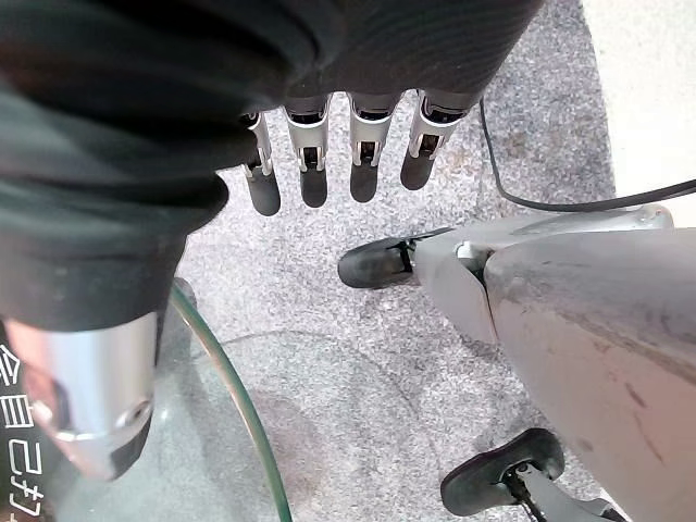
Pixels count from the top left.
> Find the distance between the spot at pixel 562,376 and the camera. A rough figure will do.
Approx. 11cm.
> Give me the depth of the spot at pixel 193,492. A rough figure will do.
Approx. 62cm.
> The spot at pixel 358,265: how much farther than the spot at pixel 114,377? A rough figure will do.
Approx. 46cm.
> How far away does the spot at pixel 436,206 sit from the point where this was shot? A rough figure will do.
Approx. 53cm.
> Estimate the camera's range to the spot at pixel 511,252. A rough figure will do.
Approx. 17cm.
